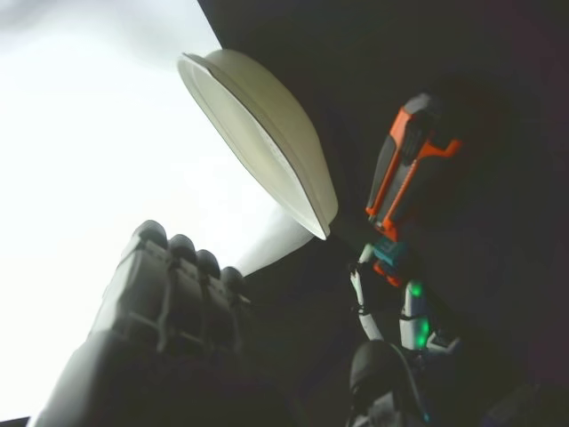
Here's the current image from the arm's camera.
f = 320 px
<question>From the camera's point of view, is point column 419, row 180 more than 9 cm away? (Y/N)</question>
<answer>Y.</answer>
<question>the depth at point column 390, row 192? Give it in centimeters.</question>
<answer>Seen from the camera, point column 390, row 192 lies at a depth of 17.0 cm.</answer>
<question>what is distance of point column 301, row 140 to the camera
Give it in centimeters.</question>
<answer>Point column 301, row 140 sits 21.9 cm from the camera.</answer>
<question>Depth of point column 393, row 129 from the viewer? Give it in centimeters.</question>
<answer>Along the camera's viewing axis, point column 393, row 129 is 13.2 cm out.</answer>
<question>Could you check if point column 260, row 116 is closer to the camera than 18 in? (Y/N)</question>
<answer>Y.</answer>
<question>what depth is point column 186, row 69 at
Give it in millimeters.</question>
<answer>From the viewpoint of this photo, point column 186, row 69 is 253 mm away.</answer>
